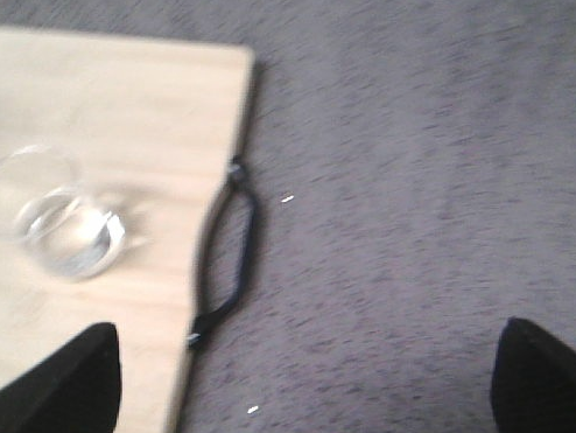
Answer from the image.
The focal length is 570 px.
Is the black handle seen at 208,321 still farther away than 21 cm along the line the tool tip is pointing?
no
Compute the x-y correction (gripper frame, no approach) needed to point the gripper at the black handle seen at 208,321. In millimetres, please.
left: 53 and down: 84
